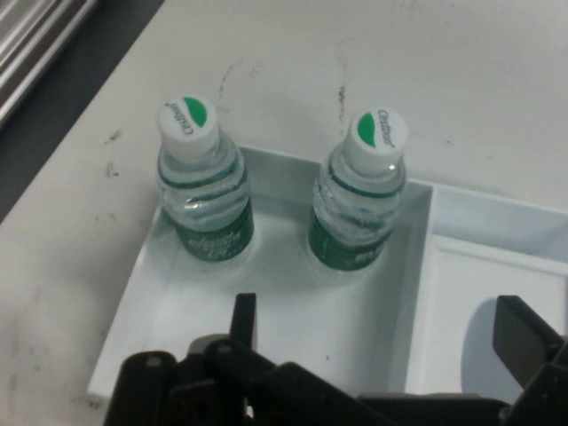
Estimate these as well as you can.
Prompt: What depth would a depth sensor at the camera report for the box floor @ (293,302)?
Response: ~43.5 centimetres

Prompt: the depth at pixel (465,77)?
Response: ~53.7 centimetres

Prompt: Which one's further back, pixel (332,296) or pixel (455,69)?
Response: pixel (455,69)

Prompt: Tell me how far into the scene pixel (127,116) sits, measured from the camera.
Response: ~51.4 centimetres

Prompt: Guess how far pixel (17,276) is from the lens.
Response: ~44.7 centimetres

